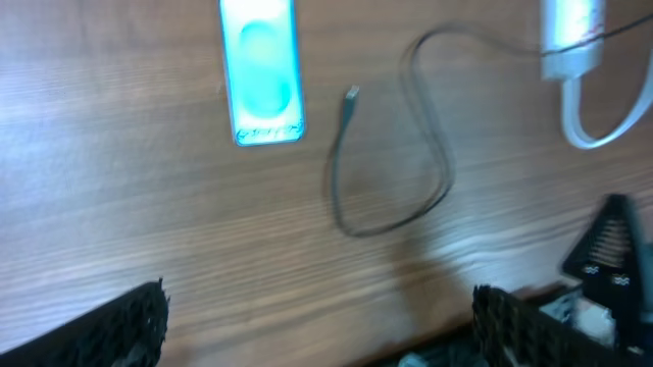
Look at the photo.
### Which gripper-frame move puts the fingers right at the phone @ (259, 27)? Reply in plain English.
66 millimeters to the left, 69 millimeters up and 287 millimeters forward from the fingertips.

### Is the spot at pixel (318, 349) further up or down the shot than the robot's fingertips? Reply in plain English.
In the shot, the spot at pixel (318, 349) appears further down.

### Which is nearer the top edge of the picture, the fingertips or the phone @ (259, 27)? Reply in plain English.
The phone @ (259, 27) is nearer the top of the picture than the fingertips.

